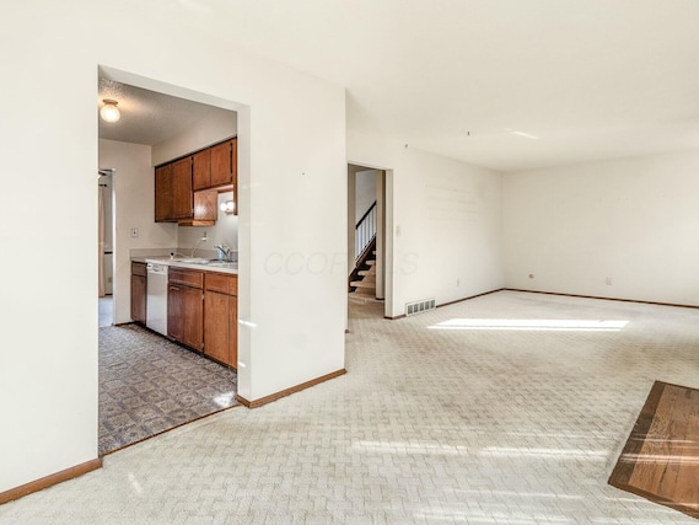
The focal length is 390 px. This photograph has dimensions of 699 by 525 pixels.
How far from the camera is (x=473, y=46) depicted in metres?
2.53

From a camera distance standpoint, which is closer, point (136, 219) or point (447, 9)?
point (447, 9)

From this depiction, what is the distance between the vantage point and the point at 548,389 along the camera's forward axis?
9.55ft

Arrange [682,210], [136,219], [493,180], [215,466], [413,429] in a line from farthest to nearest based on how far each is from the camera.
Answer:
[493,180]
[682,210]
[136,219]
[413,429]
[215,466]

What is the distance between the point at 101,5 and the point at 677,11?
3009mm

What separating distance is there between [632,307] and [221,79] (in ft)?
21.3

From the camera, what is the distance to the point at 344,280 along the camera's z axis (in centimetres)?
324

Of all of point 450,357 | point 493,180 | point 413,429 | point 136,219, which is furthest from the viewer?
point 493,180

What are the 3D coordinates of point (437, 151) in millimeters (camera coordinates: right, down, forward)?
(1281, -1608, 5713)

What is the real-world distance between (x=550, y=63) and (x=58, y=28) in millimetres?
2970

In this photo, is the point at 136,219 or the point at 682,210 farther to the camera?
the point at 682,210

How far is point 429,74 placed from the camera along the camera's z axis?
2.98 metres

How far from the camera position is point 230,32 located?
2.25 meters

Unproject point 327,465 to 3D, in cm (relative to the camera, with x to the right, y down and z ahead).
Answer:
(-11, 100, 193)

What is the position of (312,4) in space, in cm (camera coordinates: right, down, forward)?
(-19, -134, 202)

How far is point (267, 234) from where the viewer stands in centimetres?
261

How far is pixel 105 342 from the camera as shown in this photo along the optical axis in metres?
4.04

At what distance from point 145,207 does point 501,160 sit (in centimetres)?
542

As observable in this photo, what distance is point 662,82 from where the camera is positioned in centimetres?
321

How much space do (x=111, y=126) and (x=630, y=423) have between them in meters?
5.17

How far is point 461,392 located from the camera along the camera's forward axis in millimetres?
2837

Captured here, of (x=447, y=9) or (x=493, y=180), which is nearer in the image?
(x=447, y=9)

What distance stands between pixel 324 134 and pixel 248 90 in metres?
0.68
